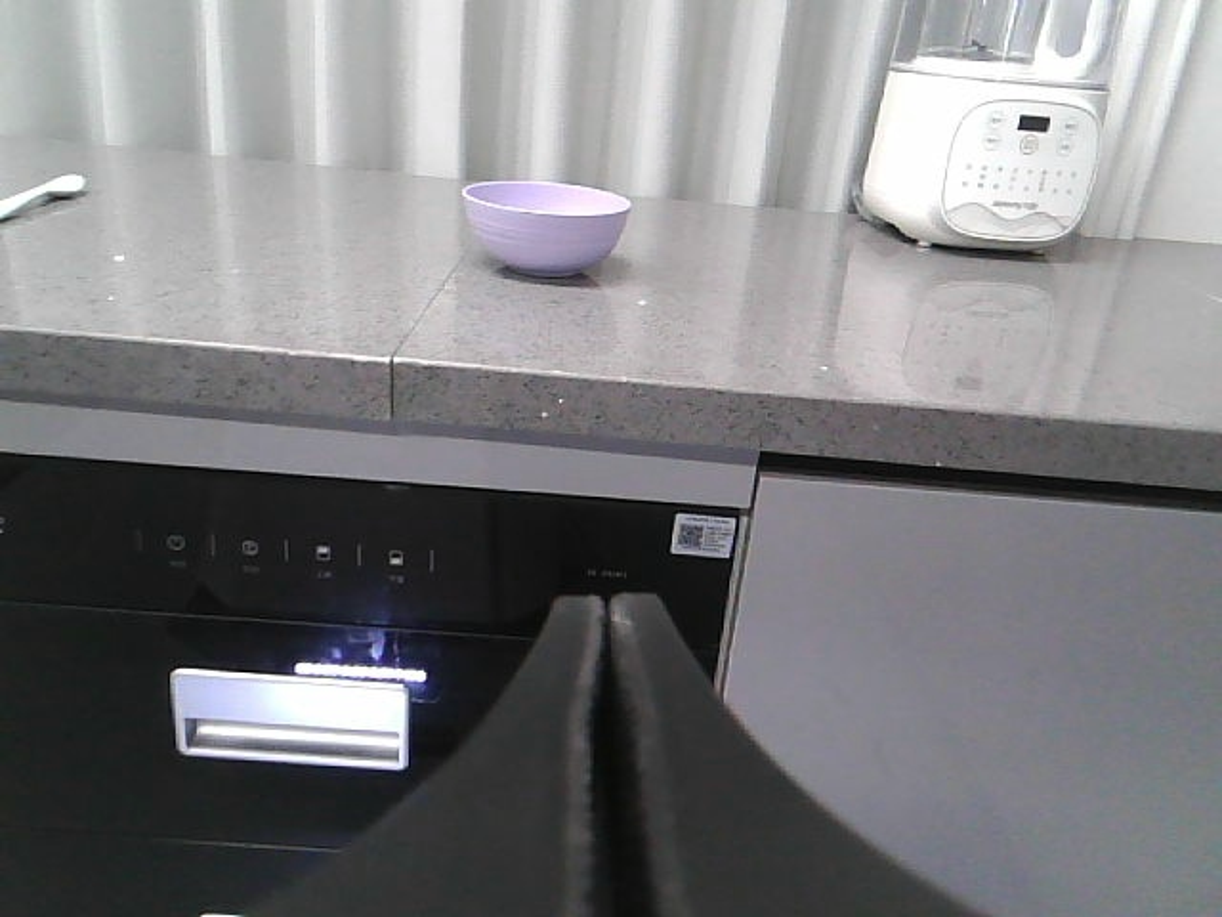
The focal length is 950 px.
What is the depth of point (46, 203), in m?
0.836
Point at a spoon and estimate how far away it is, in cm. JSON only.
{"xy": [39, 191], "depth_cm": 82.7}
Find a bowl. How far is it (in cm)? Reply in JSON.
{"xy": [545, 224], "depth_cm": 70.4}
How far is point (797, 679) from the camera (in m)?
0.657
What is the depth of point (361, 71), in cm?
112.7
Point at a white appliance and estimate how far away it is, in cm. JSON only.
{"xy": [991, 136], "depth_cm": 91.1}
